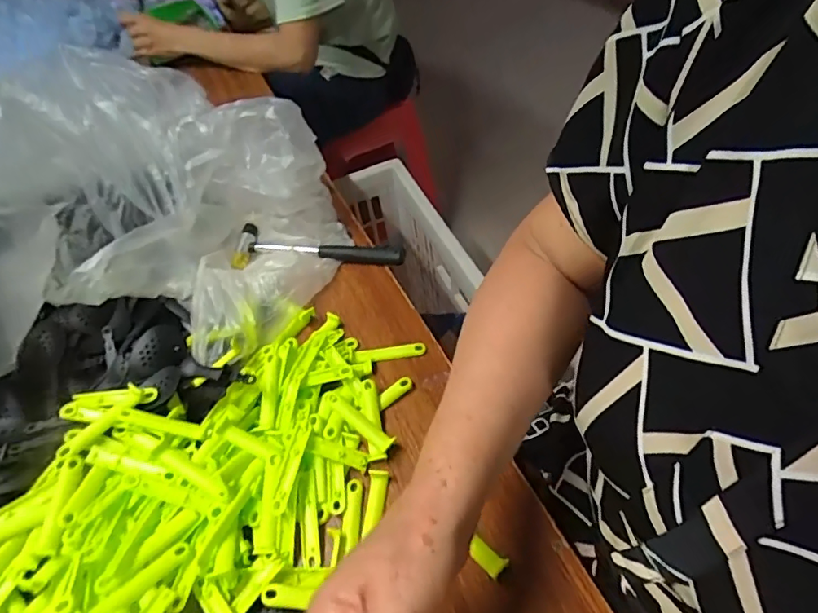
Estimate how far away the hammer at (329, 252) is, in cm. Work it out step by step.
Opposite edges: (236, 250), (404, 247)
True span parallel to the image plane ≈ 20.1 cm
Span in pixels = √((404 − 236)² + (250 − 247)²) = 168 px
Focal length ≈ 510 px
Distance = focal length × true span ÷ span in pixels = 510 × 20.1 ÷ 168 = 61.0 cm
